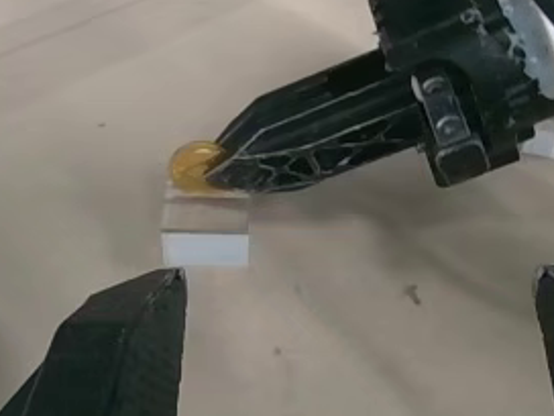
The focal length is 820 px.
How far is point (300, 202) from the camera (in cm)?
29.5
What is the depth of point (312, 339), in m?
0.256
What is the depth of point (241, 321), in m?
0.259
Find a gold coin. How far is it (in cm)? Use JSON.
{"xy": [190, 164], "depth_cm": 27.6}
